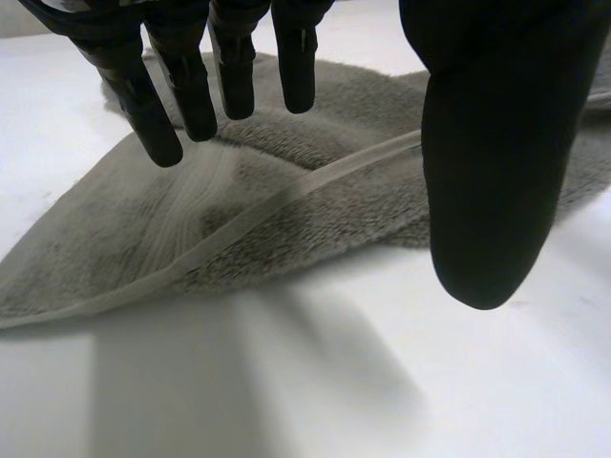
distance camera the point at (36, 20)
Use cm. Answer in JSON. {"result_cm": 62.0}
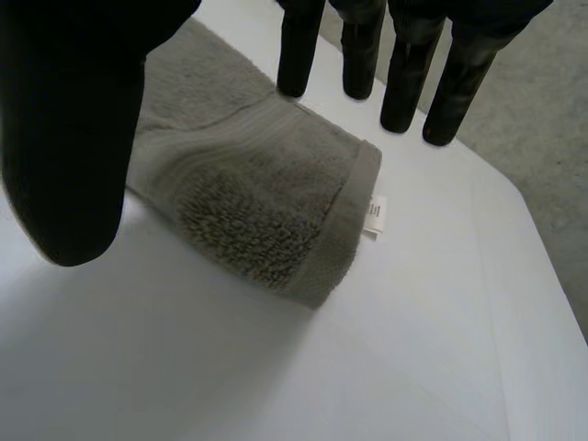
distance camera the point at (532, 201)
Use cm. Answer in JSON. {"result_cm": 63.6}
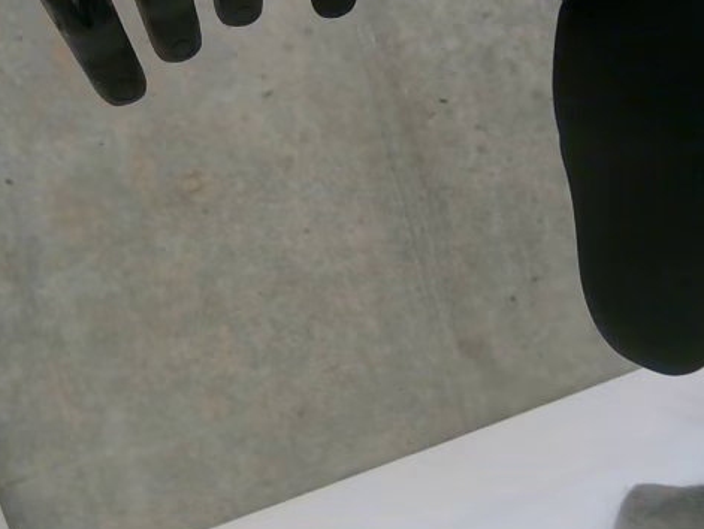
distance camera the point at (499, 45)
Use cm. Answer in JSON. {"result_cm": 74.3}
